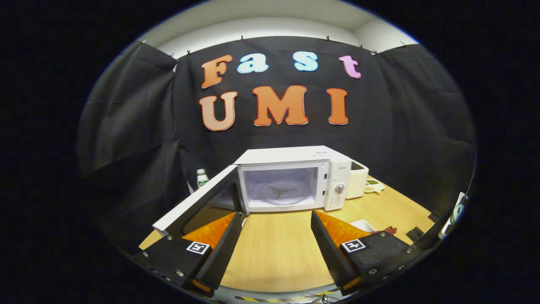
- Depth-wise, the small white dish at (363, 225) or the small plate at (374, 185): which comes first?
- The small white dish.
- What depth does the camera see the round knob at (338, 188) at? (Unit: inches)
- 17.8 inches.
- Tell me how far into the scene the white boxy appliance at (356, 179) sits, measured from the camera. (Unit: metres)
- 0.509 metres.
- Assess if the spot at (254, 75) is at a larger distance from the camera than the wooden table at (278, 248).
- Yes.
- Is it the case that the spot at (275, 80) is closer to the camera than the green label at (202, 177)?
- No.
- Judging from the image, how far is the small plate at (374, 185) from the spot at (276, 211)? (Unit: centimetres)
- 52.0 centimetres.
